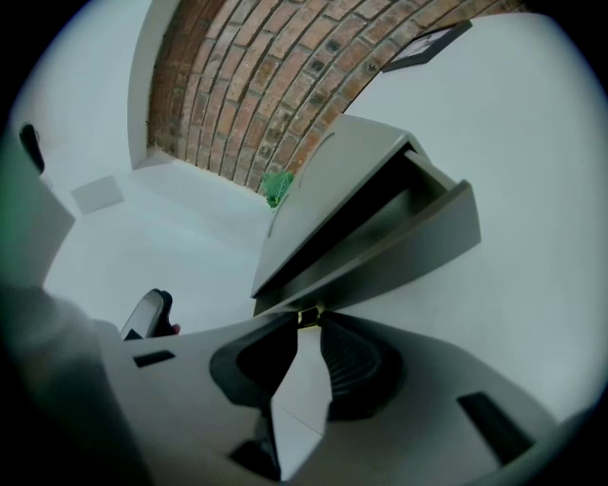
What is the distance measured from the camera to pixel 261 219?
1.811 ft

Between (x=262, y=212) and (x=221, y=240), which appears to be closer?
(x=221, y=240)

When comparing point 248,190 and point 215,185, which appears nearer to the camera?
point 215,185

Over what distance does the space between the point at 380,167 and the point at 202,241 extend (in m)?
0.57

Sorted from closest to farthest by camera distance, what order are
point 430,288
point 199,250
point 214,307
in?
point 430,288 → point 214,307 → point 199,250

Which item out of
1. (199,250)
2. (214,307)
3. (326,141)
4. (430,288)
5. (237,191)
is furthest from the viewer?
(237,191)

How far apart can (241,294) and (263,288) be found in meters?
0.40

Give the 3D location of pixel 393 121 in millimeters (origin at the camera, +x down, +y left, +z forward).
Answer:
(-151, -106, 132)

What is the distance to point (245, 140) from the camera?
16.48 inches

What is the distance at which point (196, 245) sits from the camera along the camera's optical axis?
0.45 metres

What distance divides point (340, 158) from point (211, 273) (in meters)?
0.56

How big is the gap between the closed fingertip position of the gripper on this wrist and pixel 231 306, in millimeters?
469

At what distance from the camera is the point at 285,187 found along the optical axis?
44.3cm

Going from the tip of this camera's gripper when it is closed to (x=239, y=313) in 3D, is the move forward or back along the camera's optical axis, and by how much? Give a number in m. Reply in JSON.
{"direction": "forward", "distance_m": 0.342}

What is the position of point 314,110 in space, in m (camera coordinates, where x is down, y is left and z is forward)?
(-0.399, -0.017, 0.346)

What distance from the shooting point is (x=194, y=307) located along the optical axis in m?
0.38

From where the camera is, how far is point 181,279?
0.40 metres

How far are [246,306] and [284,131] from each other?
2.043ft

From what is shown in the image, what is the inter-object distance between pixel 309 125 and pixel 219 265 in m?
0.58

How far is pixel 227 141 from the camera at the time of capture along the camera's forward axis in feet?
1.37

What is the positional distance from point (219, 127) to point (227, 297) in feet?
1.99

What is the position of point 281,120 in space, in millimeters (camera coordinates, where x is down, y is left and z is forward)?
(-385, 88, 370)

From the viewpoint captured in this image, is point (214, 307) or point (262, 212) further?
point (262, 212)

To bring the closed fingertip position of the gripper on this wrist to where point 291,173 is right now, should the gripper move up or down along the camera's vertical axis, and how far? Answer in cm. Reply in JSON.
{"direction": "up", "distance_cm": 27.9}

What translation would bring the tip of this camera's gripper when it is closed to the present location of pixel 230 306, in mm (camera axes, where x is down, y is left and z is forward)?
(177, 273, 339)

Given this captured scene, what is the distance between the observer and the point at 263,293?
0.612ft

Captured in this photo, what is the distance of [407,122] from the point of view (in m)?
0.11
